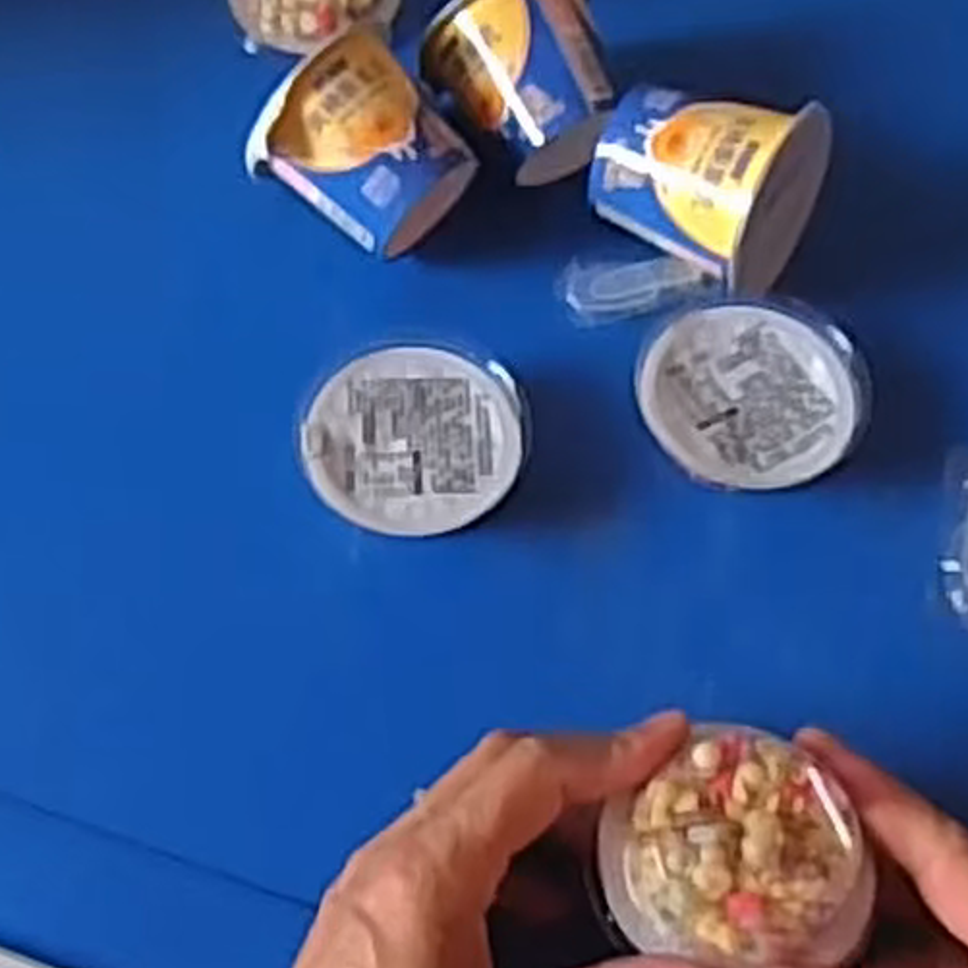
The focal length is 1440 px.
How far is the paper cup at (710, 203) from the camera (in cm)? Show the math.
Edge pixels: (587, 182), (825, 182)
True span ~ 8.2 cm
Span in the image = 825 - 587 = 238 px
Depth = focal length * true span / span in the image = 1440 * 8.2 / 238 = 49.6 cm
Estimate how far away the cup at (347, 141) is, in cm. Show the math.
Edge pixels: (284, 77), (442, 220)
True span ~ 7.4 cm
Span in the image = sqrt((442 - 284)**2 + (220 - 77)**2) = 213 px
Depth = focal length * true span / span in the image = 1440 * 7.4 / 213 = 50.0 cm
